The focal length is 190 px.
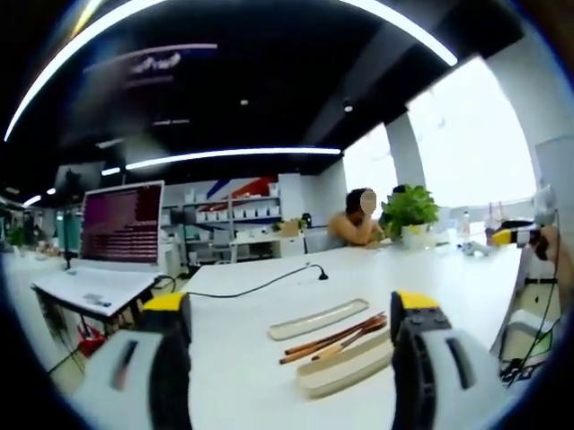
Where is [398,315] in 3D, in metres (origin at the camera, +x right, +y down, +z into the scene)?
(0.060, 0.055, 0.079)

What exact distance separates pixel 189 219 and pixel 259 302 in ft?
11.560

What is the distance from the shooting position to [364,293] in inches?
18.11

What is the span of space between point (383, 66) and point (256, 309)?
8.825 feet

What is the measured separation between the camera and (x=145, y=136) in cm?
244.0

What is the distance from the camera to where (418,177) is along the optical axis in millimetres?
2319

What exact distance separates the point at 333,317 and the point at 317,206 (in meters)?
5.308

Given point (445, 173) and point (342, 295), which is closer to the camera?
point (342, 295)

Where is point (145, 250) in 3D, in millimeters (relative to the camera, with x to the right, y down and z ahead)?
(-356, 89, 365)

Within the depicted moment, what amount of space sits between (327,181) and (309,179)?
2.129ft

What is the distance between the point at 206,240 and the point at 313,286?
15.572 ft

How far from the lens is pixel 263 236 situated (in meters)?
3.175

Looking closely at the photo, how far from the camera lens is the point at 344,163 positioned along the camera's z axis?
445.1cm

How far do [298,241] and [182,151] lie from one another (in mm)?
3028

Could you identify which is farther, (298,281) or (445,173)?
(445,173)

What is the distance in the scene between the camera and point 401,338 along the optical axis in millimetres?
60

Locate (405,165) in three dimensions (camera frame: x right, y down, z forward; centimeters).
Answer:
(191.8, -79.7, 252.8)

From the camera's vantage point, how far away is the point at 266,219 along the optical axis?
17.019 feet

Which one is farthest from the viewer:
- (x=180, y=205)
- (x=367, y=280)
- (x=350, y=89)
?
(x=180, y=205)

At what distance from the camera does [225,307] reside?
0.454 metres

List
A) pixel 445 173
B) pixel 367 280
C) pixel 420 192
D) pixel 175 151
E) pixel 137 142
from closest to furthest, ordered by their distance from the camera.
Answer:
pixel 367 280, pixel 420 192, pixel 445 173, pixel 137 142, pixel 175 151

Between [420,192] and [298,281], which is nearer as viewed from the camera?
[298,281]

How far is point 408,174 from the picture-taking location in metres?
2.505
